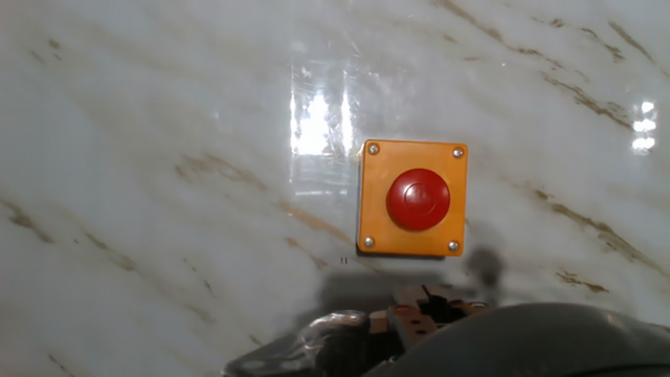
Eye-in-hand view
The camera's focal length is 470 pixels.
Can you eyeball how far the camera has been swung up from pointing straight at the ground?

About 1°

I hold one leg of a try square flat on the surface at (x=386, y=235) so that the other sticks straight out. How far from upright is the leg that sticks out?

About 8°

